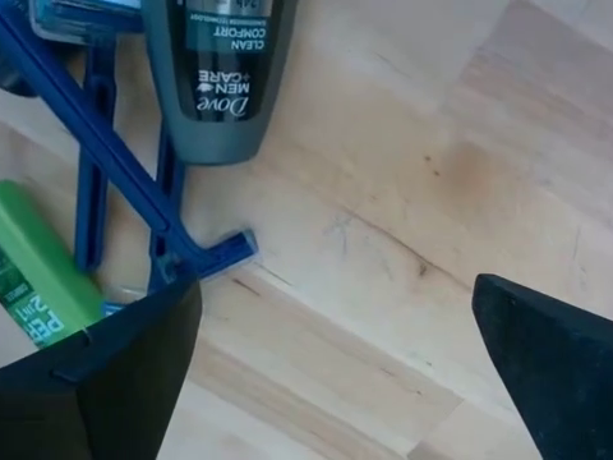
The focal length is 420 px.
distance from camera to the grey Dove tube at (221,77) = 12.2 centimeters
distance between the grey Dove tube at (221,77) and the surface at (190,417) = 17.2 centimeters
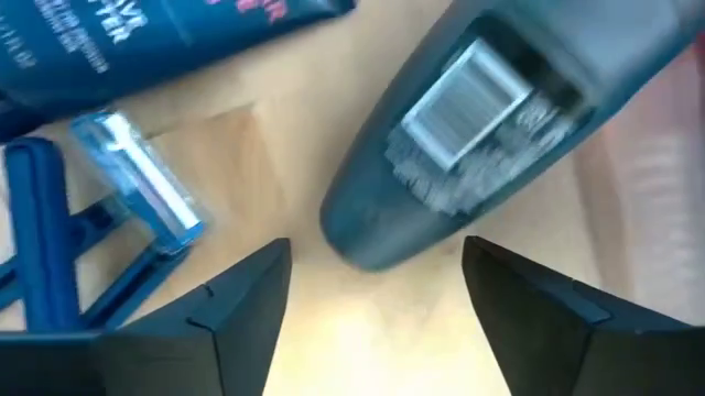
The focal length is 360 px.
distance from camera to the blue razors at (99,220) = 10.2 centimeters
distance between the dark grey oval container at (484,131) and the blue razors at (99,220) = 10.6 centimeters
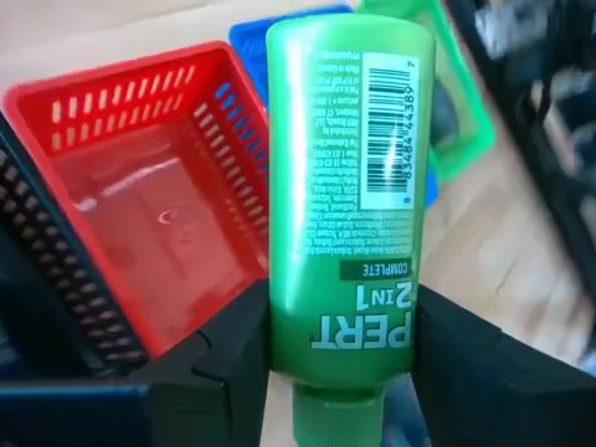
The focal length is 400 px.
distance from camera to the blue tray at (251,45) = 22.8 centimeters
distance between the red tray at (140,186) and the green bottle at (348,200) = 18.1 centimeters
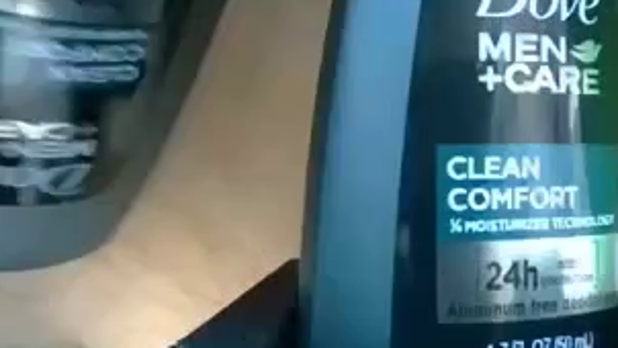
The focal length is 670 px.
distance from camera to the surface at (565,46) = 7.2 centimeters
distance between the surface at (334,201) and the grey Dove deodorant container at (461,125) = 1.7 centimeters
